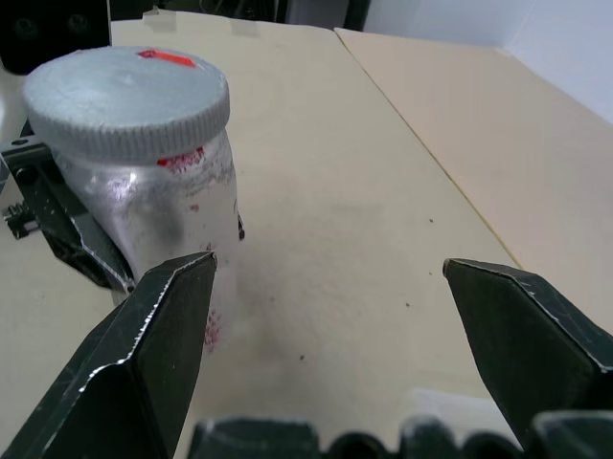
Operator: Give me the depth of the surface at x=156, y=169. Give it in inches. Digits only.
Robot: 4.1
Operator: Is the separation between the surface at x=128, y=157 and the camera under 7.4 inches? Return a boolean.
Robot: true
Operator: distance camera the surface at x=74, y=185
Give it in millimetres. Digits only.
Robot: 103
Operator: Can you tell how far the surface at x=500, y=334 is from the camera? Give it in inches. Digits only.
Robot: 3.1
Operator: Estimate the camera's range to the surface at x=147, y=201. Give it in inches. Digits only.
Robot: 4.0
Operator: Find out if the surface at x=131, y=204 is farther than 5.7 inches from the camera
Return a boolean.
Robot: false
